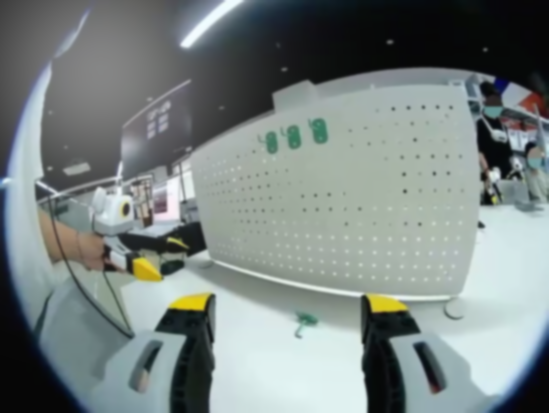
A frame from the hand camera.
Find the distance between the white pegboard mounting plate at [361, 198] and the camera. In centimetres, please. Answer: 27.7 centimetres
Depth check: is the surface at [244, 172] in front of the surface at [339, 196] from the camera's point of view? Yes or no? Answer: no
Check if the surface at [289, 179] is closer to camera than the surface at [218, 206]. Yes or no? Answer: yes
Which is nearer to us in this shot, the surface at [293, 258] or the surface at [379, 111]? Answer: the surface at [379, 111]
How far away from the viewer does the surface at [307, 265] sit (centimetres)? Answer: 36.6 centimetres
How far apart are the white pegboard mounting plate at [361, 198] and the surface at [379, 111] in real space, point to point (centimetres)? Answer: 14.6 centimetres
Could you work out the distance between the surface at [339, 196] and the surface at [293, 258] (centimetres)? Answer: 16.9 centimetres
